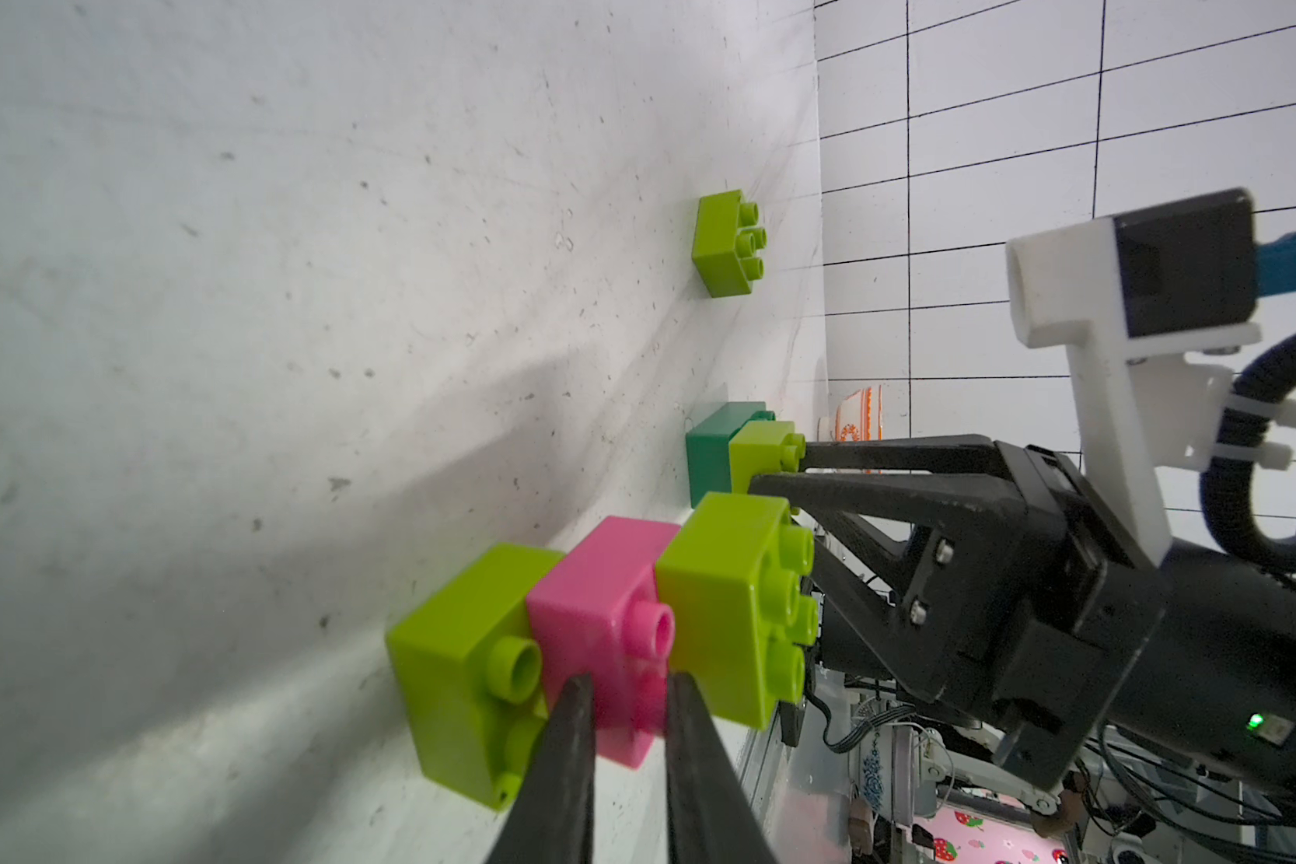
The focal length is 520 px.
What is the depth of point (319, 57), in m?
0.081
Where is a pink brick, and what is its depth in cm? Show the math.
Pixel: (594, 602)
Opposite edges: (533, 637), (672, 645)
Apparent size = sqrt((672 - 533)**2 + (645 - 637)**2) = 139 px
Real size ~ 2.5 cm
Distance = focal length * real size / apparent size = 520 * 2.5 / 139 = 9.4 cm
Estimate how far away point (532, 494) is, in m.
0.128
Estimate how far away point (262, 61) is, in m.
0.074
